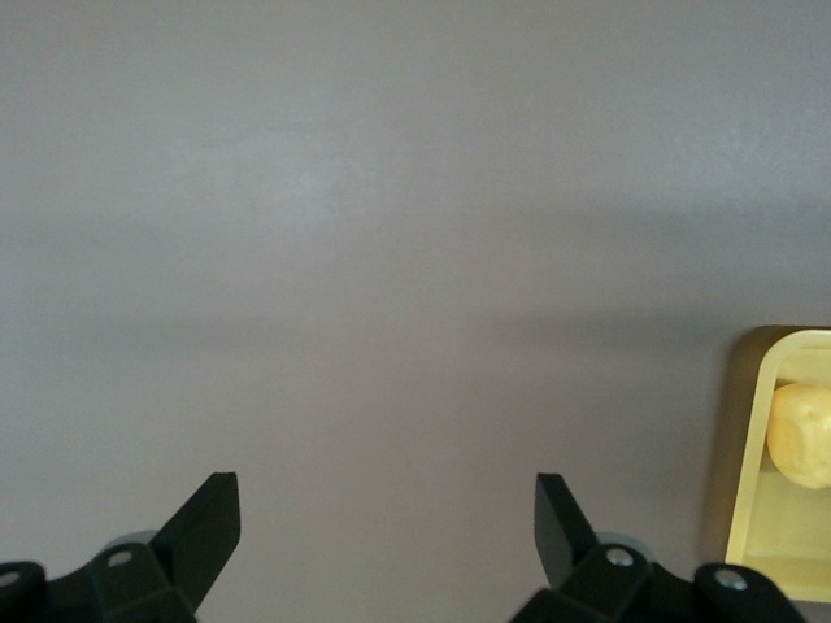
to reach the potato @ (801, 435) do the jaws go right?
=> Yes.
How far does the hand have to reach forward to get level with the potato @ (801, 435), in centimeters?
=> 23.5 cm.
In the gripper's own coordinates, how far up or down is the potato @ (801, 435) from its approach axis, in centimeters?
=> Down 5.4 cm.
